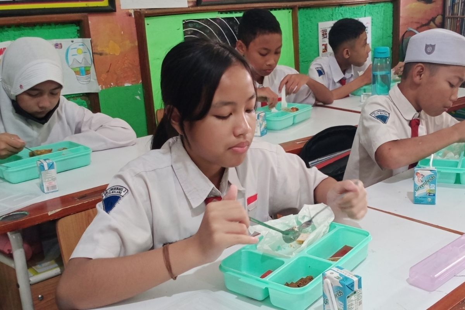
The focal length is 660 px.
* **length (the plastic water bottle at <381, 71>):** 0.23 m
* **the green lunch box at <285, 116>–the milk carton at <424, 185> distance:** 0.96 m
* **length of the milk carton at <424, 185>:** 0.10 m
